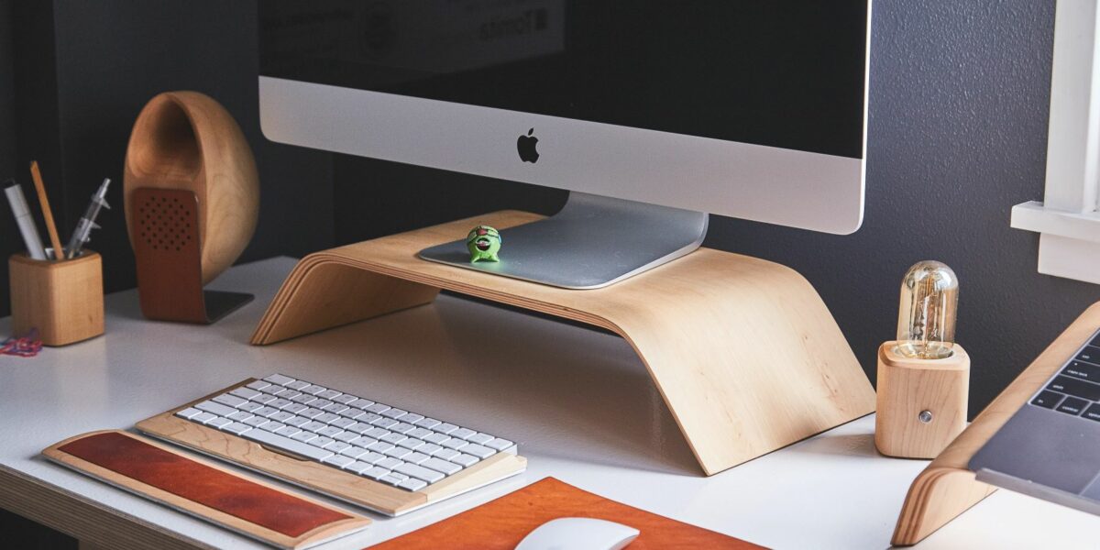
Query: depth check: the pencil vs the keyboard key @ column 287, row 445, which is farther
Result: pencil
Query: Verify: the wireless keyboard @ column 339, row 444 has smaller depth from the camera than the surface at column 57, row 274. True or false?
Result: True.
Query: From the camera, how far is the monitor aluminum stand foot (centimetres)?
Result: 156
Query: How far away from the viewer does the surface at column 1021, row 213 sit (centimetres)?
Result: 150
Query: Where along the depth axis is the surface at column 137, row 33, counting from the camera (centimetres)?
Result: 184
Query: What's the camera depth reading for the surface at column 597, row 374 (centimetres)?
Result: 161
